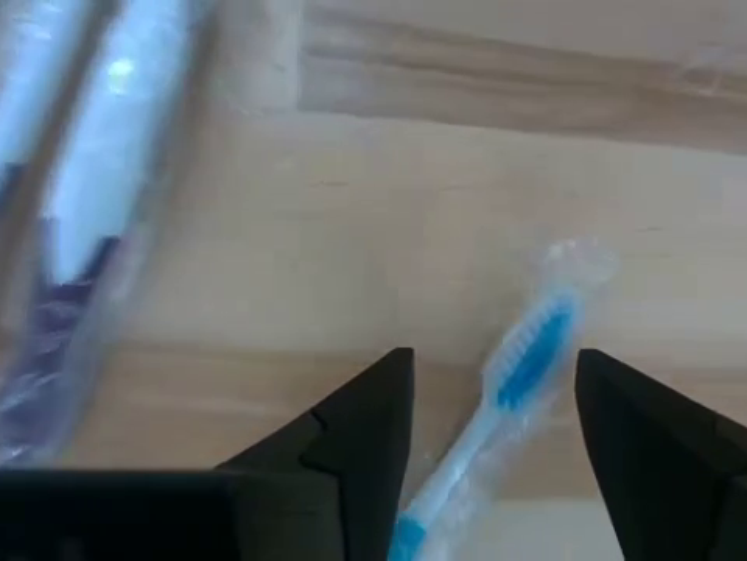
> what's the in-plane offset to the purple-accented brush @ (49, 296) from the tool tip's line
left 3.6 inches, up 0.7 inches
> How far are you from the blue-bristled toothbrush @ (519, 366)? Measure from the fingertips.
0.6 inches
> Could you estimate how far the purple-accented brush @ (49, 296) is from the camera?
4.0 inches
